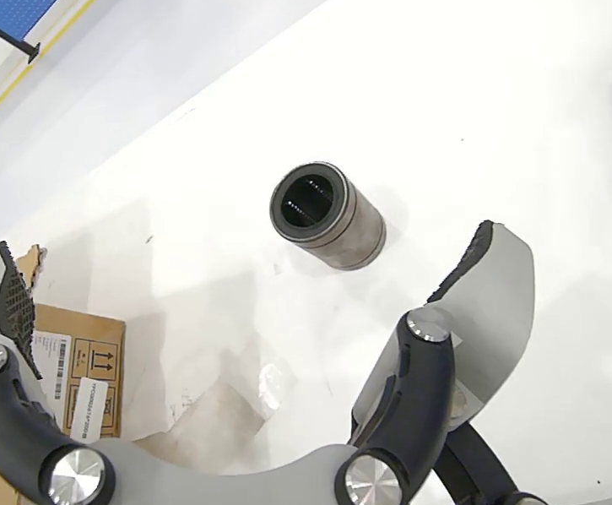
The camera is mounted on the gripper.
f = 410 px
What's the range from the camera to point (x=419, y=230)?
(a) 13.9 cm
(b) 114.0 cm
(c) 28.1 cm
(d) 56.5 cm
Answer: (c) 28.1 cm
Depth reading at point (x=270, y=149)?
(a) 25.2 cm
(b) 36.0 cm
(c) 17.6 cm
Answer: (b) 36.0 cm
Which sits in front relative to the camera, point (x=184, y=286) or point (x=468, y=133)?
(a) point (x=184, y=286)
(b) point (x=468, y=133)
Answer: (b) point (x=468, y=133)
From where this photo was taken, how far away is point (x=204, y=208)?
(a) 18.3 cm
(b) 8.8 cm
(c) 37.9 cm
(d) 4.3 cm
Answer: (c) 37.9 cm
